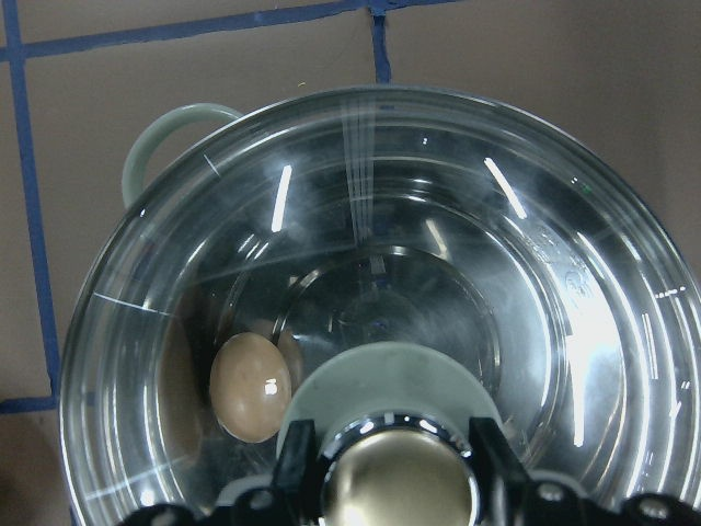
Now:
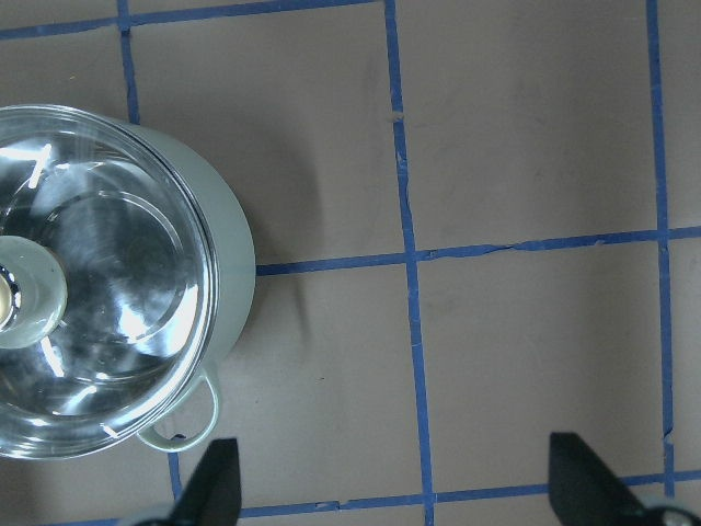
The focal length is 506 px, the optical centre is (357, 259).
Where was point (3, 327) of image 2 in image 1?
out of view
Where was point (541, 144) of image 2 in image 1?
out of view
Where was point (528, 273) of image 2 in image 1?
out of view
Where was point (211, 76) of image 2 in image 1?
[501, 76]
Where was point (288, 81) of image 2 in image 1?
[611, 81]
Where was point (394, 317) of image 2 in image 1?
out of view
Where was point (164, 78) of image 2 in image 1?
[434, 81]
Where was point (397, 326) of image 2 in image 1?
out of view
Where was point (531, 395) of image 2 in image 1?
out of view
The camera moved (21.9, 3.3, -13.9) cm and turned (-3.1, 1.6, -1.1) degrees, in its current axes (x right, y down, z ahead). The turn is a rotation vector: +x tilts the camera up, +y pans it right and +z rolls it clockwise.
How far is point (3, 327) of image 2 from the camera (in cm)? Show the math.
In image 1: out of view, so can't triangulate
Depth by eye ≈ 28.7 cm
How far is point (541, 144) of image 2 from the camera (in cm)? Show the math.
In image 1: out of view, so can't triangulate
Depth by eye ≈ 46.2 cm
